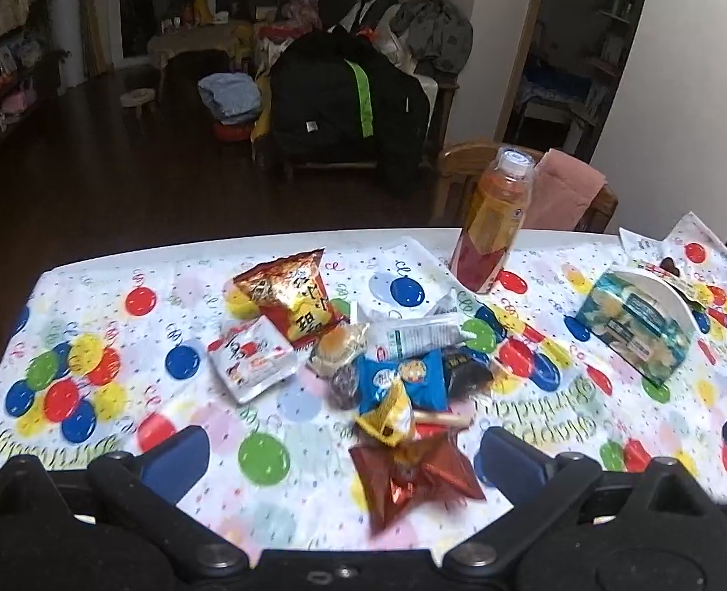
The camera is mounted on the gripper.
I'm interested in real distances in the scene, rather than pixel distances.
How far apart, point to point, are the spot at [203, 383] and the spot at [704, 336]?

roughly 745 mm

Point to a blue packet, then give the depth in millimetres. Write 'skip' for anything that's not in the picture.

[408, 375], 400 mm

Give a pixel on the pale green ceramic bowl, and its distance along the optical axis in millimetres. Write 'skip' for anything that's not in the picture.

skip

